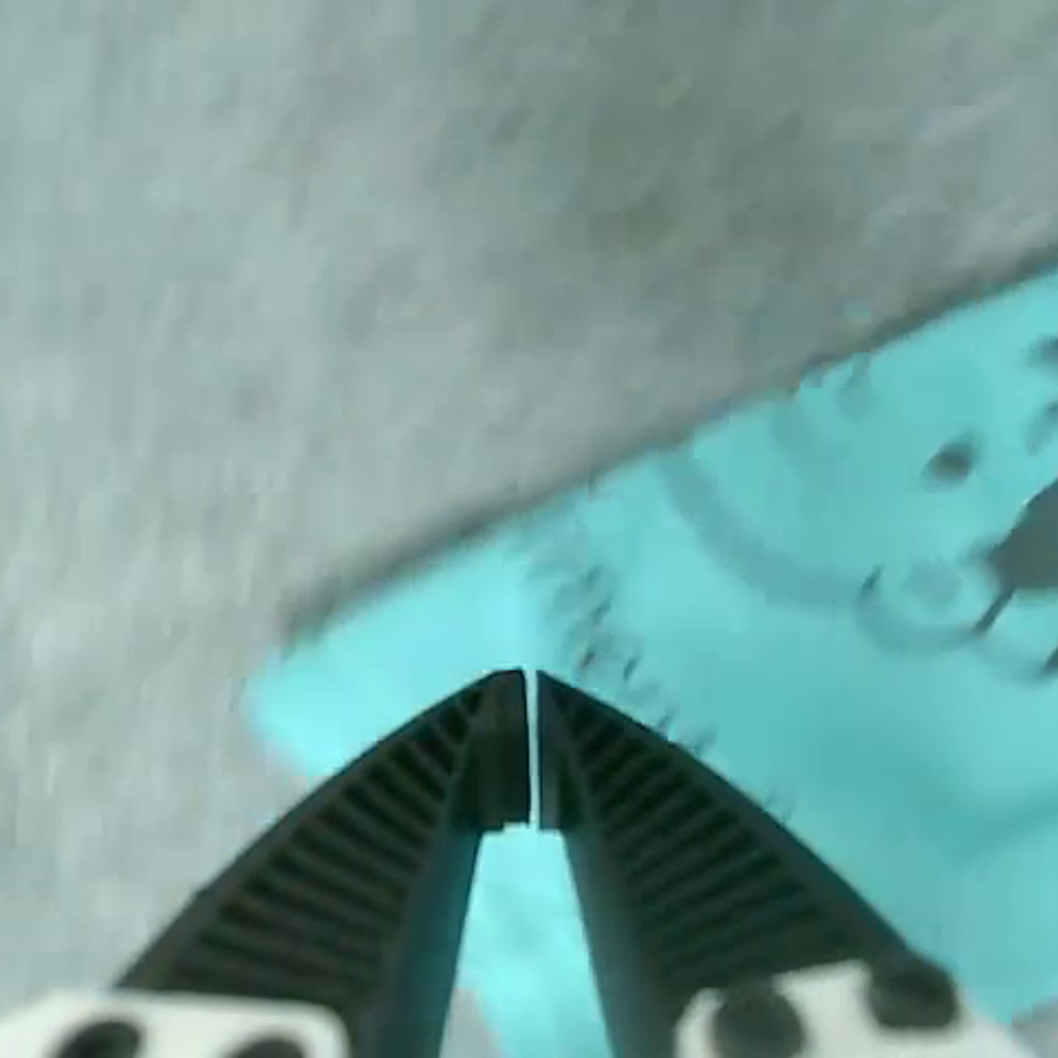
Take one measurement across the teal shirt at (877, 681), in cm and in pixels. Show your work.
Physical size ≈ 15.1 cm
Edge pixels: (753, 403), (1025, 1013)
Size in pixels = √((1025 − 753)² + (1013 − 403)²) = 668 px
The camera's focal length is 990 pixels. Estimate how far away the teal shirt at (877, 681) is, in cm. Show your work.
Depth = focal length × physical size ÷ size in pixels = 990 × 15.1 ÷ 668 = 22.4 cm
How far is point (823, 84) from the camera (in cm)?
19.3
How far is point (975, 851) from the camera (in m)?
0.220
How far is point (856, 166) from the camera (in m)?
0.195
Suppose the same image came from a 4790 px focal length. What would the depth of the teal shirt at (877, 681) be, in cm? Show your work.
Depth = focal length × physical size ÷ size in pixels = 4790 × 15.1 ÷ 668 = 108.3 cm
